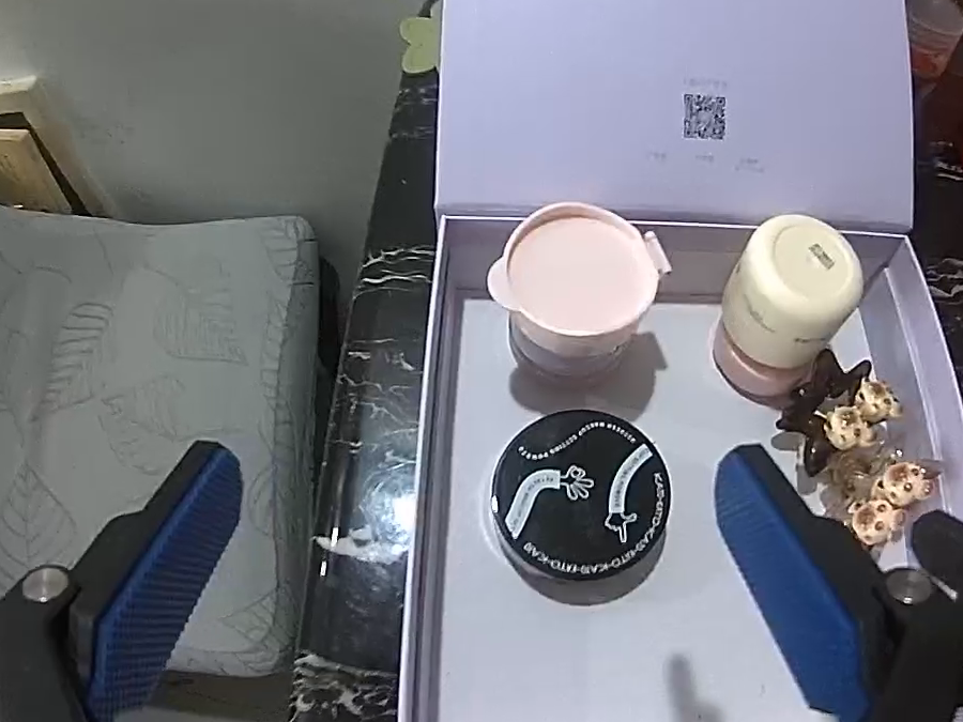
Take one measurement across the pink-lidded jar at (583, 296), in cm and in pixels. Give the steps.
Real span: about 5.3 cm
Edge pixels: (503, 253), (637, 325)
Apparent span = sqrt((637 - 503)^2 + (325 - 253)^2) = 152 px
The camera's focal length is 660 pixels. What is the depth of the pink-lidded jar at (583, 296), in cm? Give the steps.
Depth = focal length * real span / apparent span = 660 * 5.3 / 152 = 23.0 cm
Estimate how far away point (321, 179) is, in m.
0.61
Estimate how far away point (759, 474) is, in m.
0.10
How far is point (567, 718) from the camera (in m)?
0.20
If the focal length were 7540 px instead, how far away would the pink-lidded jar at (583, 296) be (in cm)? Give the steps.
Depth = focal length * real span / apparent span = 7540 * 5.3 / 152 = 262.9 cm
